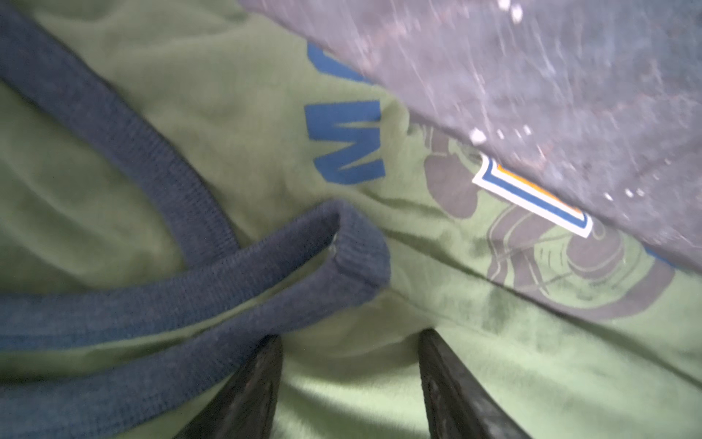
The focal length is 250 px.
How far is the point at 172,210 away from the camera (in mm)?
88

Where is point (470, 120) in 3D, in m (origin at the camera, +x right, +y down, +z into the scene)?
(0.054, -0.038, 0.110)

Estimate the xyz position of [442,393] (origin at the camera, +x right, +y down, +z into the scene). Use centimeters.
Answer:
(2.8, 5.2, 7.5)

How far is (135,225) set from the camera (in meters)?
0.088

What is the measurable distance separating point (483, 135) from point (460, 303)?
0.071 meters

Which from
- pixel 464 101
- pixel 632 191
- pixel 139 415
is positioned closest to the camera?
pixel 139 415

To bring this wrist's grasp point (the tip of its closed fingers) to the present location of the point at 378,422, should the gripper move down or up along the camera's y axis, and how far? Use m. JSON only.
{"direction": "down", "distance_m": 0.027}

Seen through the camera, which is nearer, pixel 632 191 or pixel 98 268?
pixel 98 268

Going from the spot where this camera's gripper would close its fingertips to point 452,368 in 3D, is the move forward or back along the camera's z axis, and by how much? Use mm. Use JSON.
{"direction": "back", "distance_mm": 22}

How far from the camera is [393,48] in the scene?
0.332 ft

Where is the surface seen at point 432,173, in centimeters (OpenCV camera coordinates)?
(3.6, -1.6, 10.8)

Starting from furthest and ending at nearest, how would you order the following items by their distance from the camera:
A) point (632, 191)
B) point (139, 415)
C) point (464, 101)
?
point (632, 191) > point (464, 101) > point (139, 415)

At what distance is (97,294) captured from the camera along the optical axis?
0.271ft

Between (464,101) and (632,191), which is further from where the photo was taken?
(632,191)

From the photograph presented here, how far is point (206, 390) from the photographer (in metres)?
0.085

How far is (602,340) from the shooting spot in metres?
0.121

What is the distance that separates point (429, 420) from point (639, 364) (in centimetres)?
12.4

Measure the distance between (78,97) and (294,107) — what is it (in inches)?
2.74

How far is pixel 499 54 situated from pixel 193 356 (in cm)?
16.7

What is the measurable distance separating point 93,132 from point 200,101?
0.035 meters

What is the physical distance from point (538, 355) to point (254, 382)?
0.410 feet

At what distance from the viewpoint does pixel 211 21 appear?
0.288ft

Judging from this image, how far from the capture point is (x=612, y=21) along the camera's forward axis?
0.119 m

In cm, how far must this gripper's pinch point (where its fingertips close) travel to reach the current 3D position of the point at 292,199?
6.0

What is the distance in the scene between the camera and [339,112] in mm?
98

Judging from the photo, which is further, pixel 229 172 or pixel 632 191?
pixel 632 191

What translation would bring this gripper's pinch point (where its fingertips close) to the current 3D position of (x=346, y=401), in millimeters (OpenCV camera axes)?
(-1, 18, 1)
